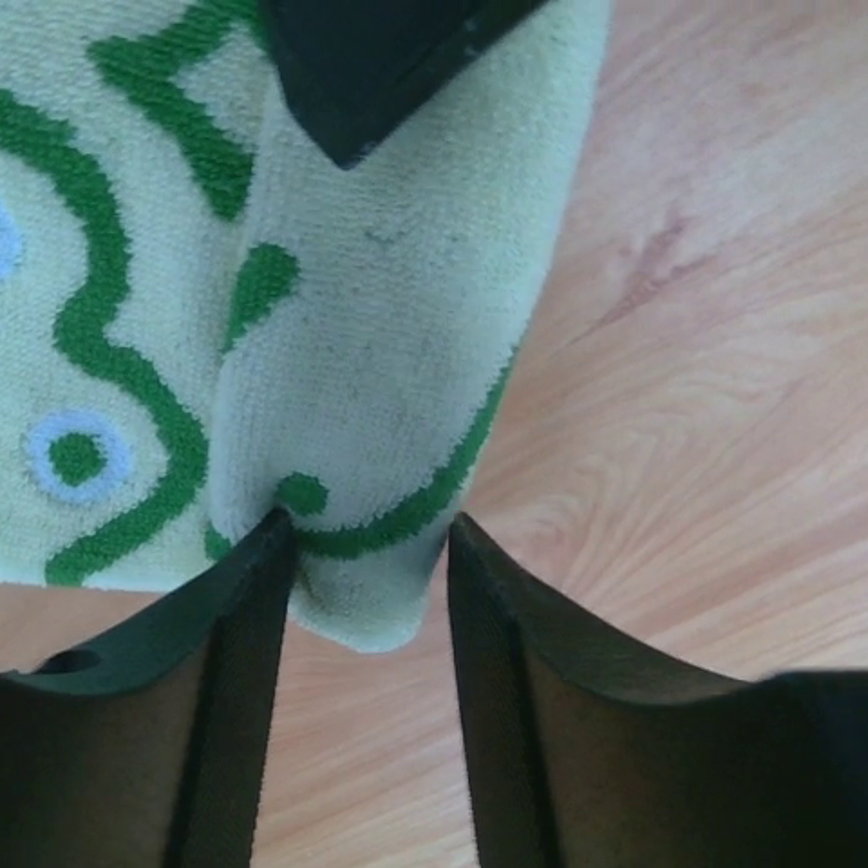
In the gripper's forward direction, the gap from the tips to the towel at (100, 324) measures 13 mm.
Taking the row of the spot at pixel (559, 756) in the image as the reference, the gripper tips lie above it.
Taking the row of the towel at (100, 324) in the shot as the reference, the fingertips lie below it.
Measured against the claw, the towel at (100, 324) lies left.
